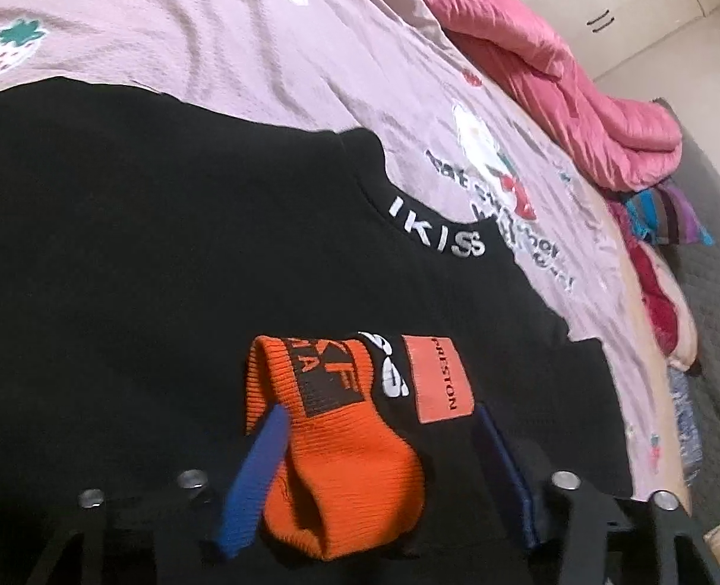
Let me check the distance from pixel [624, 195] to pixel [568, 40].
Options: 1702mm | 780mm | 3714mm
1702mm
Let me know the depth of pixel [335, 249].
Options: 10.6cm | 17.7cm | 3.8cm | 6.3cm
17.7cm
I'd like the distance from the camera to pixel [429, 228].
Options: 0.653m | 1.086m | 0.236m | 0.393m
0.236m
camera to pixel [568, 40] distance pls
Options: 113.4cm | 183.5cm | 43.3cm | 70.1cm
183.5cm
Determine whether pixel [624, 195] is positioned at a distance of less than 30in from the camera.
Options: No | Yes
No
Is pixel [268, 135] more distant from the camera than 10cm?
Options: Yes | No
Yes
